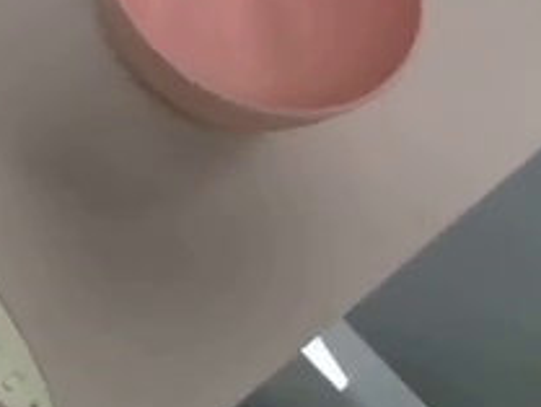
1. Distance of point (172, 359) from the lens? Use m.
0.366 m
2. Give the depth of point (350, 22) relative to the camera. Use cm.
40.5 cm
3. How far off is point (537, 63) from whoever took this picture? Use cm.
49.8 cm
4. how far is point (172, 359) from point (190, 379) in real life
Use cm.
1.1 cm
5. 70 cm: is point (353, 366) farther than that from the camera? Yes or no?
yes
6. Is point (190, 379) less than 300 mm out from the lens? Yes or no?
no
